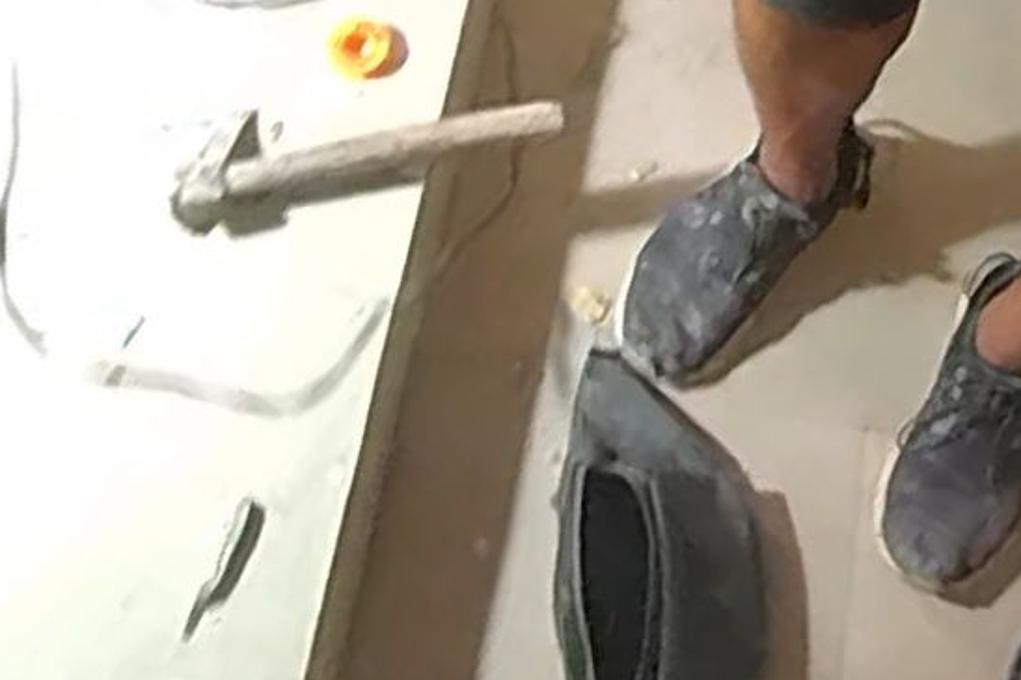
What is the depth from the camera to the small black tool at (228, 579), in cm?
94.7
